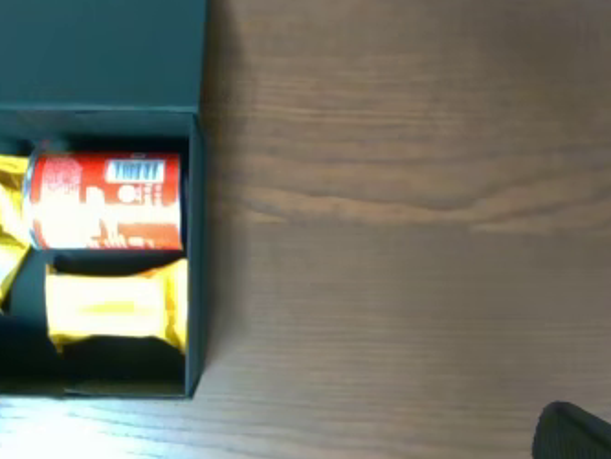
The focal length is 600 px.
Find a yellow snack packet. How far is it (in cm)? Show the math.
Position in the image: (131, 307)
Edge pixels: (46, 306), (186, 306)
Span in pixels = 186 − 46 = 140 px
True span ≈ 9.8 cm
Distance from the camera = focal length × true span / span in pixels = 600 × 9.8 / 140 = 42.0 cm
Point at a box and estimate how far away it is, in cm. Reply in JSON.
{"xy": [54, 57], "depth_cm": 39.5}
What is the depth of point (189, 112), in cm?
37.4
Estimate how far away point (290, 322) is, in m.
0.45
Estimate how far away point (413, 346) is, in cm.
44.6
